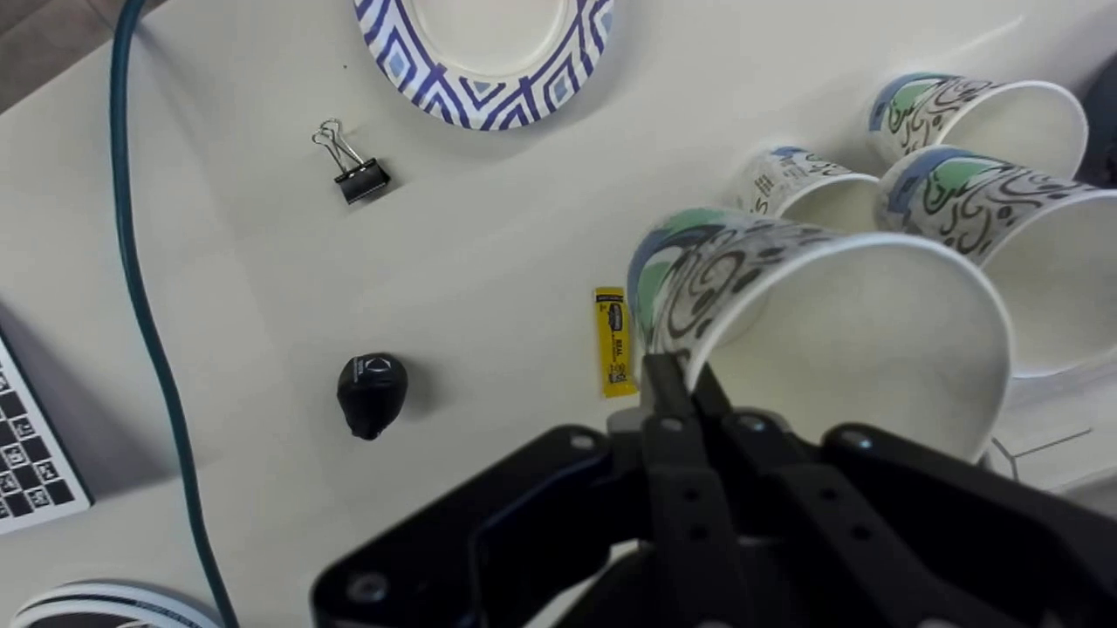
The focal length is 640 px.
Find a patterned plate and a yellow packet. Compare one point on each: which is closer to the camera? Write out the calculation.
Patterned plate: pixel (489, 105), depth ≈ 41.0 cm
Yellow packet: pixel (614, 342), depth ≈ 53.8 cm
Comparison: 41.0 < 53.8
Answer: patterned plate
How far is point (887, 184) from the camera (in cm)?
35.2
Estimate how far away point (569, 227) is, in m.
0.485
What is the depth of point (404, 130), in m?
0.443
